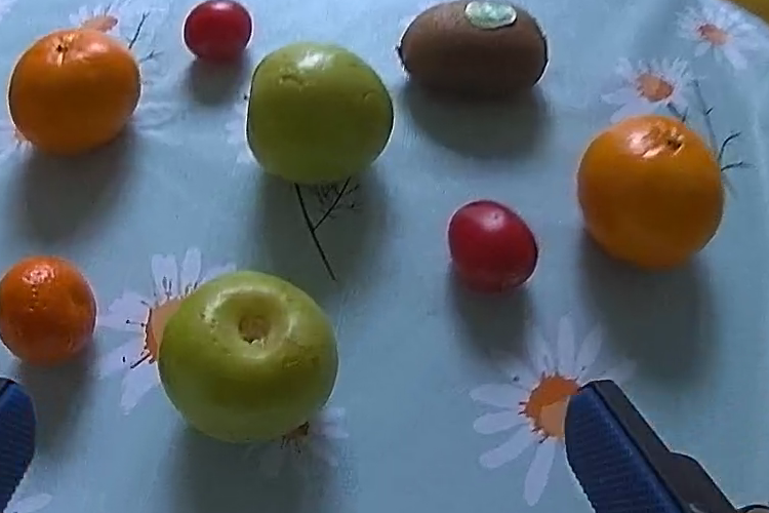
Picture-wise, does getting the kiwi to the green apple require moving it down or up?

down

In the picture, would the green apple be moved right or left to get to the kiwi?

right

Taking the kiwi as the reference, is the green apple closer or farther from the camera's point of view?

closer

